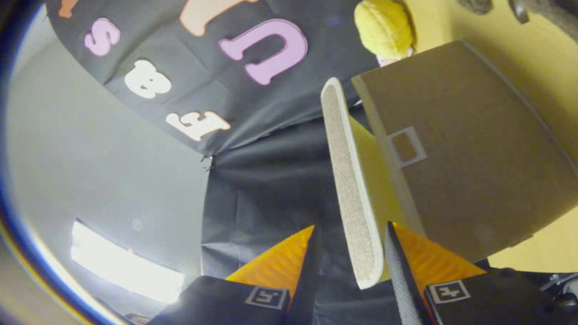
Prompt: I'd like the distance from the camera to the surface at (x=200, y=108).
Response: 125.2 cm

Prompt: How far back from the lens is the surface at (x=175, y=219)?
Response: 140.9 cm

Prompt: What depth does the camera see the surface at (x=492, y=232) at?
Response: 11.7 cm

